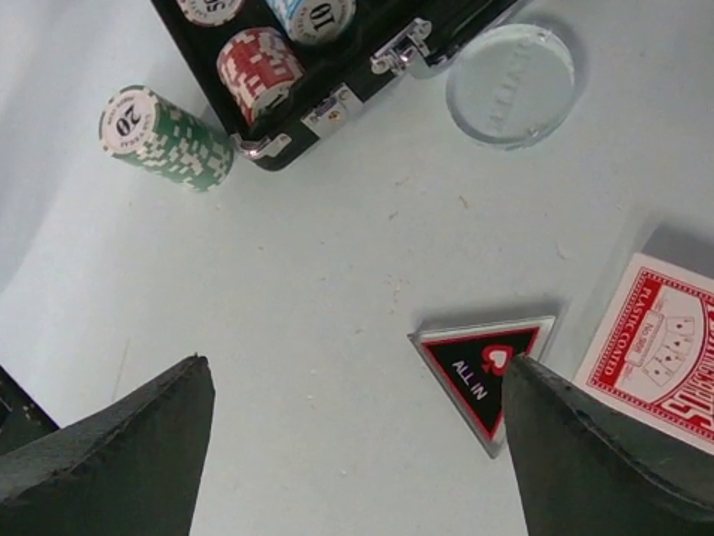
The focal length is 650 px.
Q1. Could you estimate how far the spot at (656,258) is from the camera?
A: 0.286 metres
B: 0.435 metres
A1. A

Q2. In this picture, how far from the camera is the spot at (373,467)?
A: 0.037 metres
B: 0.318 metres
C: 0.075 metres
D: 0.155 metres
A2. B

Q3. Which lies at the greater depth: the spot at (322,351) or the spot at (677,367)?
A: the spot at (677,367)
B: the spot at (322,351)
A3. B

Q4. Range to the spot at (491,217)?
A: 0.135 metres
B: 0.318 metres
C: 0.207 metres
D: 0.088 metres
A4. B

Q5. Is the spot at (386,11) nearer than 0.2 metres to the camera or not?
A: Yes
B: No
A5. B

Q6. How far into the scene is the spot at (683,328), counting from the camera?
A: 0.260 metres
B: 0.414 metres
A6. A

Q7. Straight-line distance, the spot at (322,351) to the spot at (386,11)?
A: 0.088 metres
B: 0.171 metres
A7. B

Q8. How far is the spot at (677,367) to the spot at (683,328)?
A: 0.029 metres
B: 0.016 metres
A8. B

